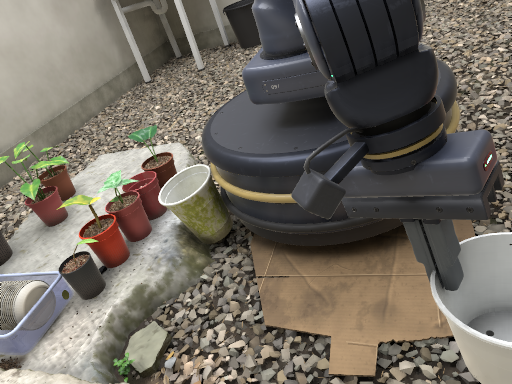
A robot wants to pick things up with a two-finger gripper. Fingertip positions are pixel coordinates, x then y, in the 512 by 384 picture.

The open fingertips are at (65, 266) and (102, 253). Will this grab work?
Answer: No

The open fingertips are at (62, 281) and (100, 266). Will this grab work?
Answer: Yes

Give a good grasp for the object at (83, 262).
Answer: [[62, 285], [100, 260]]

